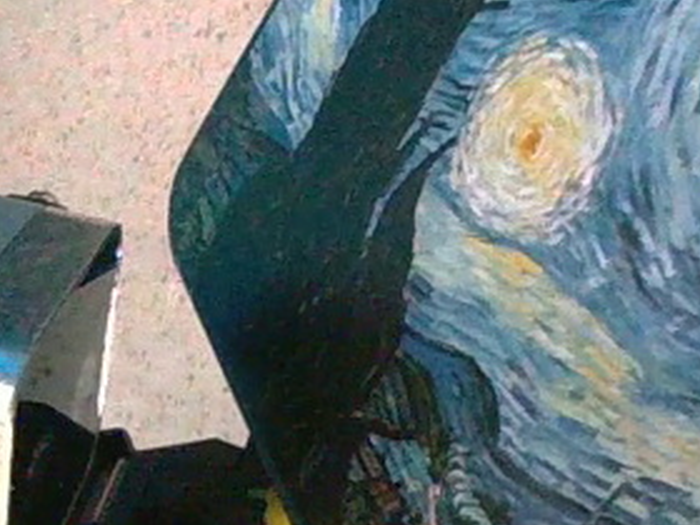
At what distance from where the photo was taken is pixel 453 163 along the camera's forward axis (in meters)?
0.119

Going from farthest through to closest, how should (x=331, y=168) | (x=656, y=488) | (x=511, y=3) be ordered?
(x=331, y=168) > (x=511, y=3) > (x=656, y=488)

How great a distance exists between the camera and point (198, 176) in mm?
167

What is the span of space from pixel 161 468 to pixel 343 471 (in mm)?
57

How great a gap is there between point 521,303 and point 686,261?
0.021m

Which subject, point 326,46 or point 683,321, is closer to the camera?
point 683,321

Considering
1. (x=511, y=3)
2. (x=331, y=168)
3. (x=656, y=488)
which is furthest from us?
(x=331, y=168)

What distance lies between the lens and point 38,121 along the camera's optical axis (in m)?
0.424

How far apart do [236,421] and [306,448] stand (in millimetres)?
144

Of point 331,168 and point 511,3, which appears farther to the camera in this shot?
point 331,168

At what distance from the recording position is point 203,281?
16.2 cm

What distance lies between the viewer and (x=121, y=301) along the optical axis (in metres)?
0.341

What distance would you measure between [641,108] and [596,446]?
0.035 metres

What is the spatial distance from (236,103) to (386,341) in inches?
2.13

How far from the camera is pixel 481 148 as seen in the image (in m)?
0.116

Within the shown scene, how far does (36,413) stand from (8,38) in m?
0.387

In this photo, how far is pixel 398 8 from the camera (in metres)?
0.131

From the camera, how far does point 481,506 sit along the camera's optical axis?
0.109m

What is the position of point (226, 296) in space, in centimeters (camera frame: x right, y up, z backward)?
(-1.9, -0.6, -15.6)

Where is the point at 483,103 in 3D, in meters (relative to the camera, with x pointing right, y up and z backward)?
(0.016, 0.019, -0.116)

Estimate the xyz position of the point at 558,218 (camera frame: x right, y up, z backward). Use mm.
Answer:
(23, 5, -106)

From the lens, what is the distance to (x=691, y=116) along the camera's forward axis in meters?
0.094
